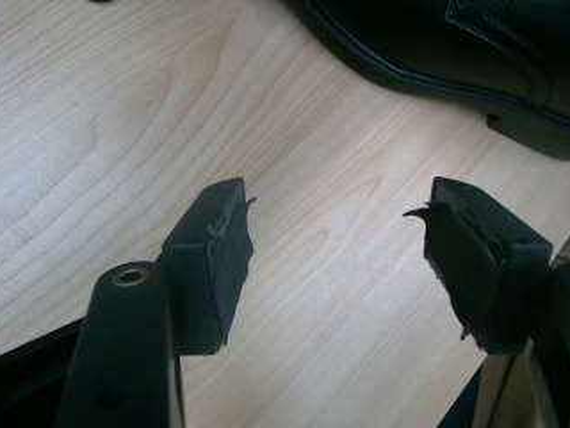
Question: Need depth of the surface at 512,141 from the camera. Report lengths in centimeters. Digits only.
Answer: 26.0

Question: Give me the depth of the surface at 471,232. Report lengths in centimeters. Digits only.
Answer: 8.5

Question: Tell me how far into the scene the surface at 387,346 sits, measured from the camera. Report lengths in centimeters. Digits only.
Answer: 22.3

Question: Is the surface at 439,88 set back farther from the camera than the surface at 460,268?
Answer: Yes

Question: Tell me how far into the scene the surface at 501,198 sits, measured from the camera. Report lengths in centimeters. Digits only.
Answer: 25.1

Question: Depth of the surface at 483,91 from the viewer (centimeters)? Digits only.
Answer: 23.0

